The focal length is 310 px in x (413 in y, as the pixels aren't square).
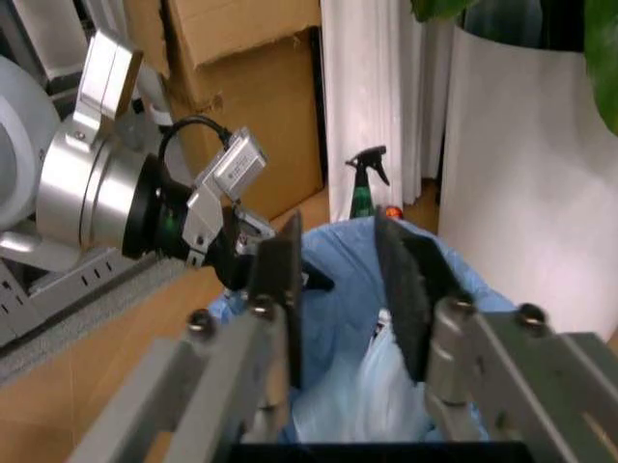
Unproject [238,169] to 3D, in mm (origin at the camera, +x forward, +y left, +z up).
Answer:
(268, 60, 40)

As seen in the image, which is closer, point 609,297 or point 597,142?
point 597,142

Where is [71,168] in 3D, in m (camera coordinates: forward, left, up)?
(0.229, 0.176, 0.035)

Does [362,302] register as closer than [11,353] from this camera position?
Yes

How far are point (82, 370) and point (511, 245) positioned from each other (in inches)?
35.05

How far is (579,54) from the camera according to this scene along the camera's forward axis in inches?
14.23

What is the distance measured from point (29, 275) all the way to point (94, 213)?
2.346 feet

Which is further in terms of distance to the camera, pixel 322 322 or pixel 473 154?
pixel 473 154

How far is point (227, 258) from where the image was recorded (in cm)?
27.2

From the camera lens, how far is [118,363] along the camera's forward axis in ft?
2.260

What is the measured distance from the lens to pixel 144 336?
73.1 centimetres

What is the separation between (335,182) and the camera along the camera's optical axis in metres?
0.834

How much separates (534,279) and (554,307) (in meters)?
0.057

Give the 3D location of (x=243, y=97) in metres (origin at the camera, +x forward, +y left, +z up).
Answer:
(0.782, 0.160, 0.251)

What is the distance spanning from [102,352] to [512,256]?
861mm

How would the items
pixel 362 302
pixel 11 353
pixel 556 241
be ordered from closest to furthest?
pixel 362 302
pixel 556 241
pixel 11 353

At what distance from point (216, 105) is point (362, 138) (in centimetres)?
36.2

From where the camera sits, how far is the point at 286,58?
2.618 ft

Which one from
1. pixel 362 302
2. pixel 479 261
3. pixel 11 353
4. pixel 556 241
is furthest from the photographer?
pixel 11 353

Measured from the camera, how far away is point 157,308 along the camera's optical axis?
78.4 cm

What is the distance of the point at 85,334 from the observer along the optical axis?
762 mm

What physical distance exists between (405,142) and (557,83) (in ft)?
1.423

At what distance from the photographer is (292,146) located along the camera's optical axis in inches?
35.76
